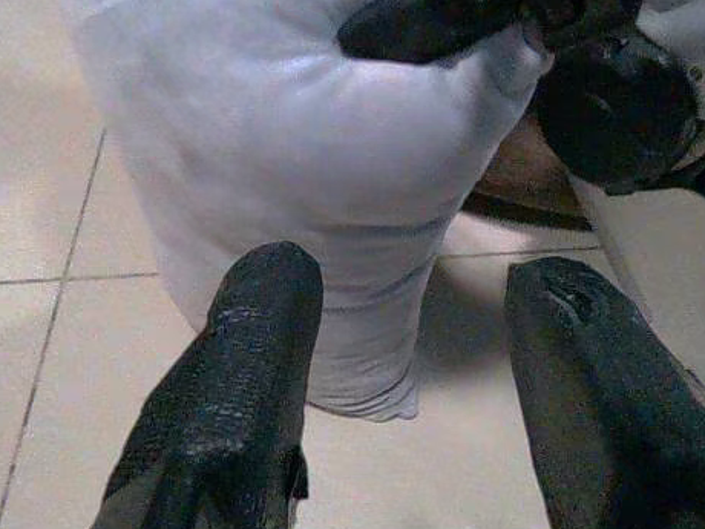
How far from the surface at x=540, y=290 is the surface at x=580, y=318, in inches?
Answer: 0.4 in
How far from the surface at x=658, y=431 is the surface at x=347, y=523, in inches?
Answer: 17.8 in
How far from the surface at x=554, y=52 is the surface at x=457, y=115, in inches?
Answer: 1.9 in
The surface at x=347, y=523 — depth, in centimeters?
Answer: 47.8 cm
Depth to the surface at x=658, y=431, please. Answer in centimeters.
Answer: 6.1 cm
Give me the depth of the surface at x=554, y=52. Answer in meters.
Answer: 0.220 m
